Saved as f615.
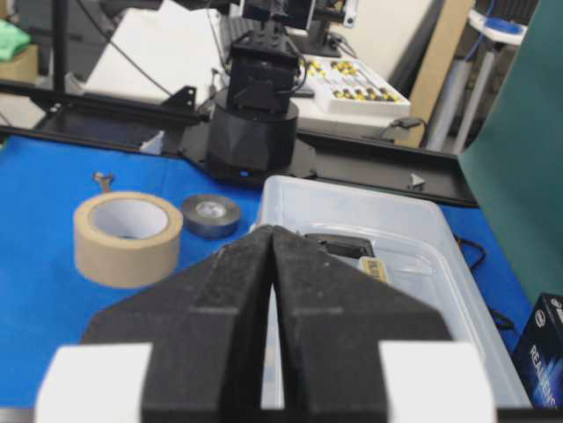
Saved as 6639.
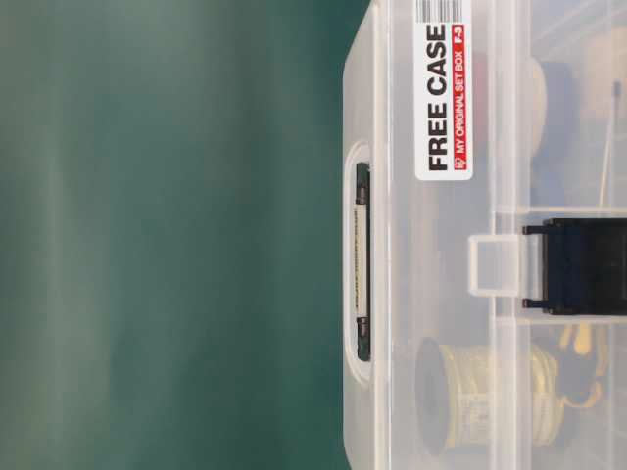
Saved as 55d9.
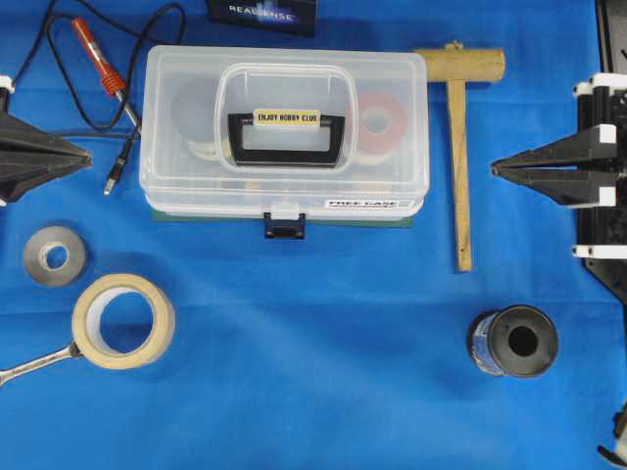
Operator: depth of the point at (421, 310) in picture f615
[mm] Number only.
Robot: 89
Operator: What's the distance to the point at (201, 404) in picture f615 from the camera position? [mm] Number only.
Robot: 75
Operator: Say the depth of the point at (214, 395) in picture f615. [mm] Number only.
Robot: 76
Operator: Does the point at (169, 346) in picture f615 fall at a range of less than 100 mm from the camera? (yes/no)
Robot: yes
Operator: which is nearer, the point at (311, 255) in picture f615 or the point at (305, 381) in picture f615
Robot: point at (305, 381) in picture f615
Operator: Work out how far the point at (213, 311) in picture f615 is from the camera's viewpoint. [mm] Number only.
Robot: 89
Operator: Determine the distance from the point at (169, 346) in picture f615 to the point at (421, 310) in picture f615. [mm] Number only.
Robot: 39
